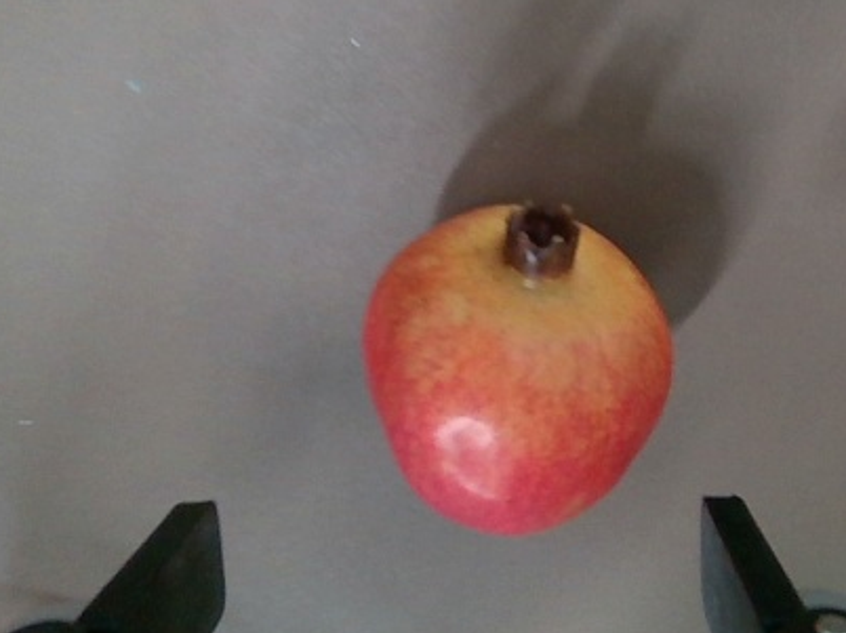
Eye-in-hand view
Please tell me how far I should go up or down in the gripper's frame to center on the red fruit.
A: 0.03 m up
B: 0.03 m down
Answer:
A
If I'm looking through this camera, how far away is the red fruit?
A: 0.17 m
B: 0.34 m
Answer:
A
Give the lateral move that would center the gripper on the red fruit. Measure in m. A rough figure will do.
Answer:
0.01 m to the right
